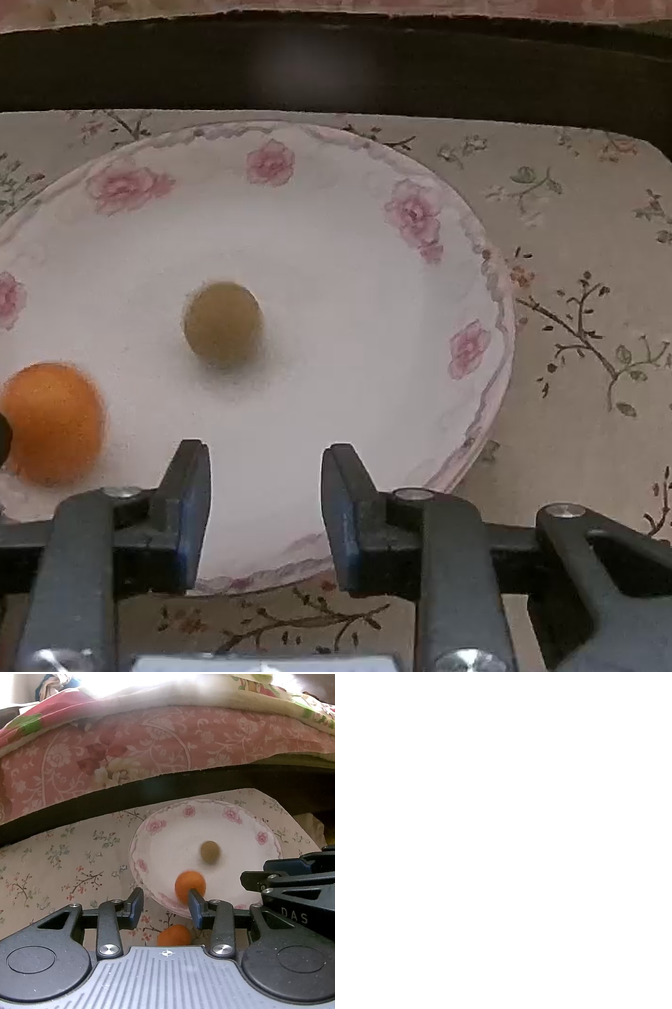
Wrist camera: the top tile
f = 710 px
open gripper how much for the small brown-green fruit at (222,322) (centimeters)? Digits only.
2.6
